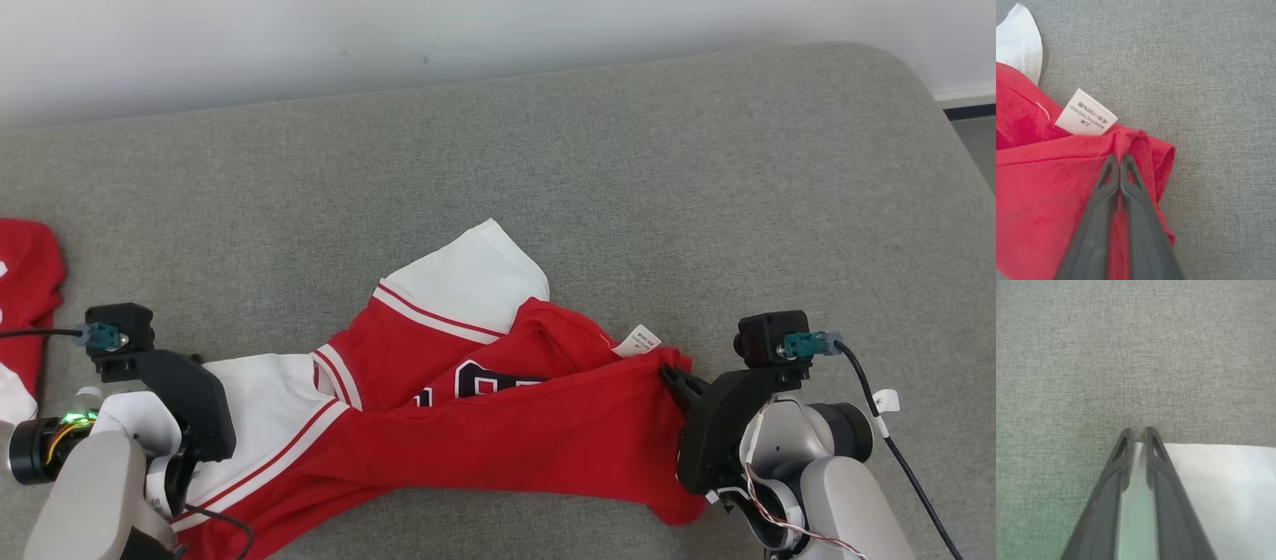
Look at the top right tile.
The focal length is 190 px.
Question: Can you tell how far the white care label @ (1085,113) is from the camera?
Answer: Roughly 11 centimetres

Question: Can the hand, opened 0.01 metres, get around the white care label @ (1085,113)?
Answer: No

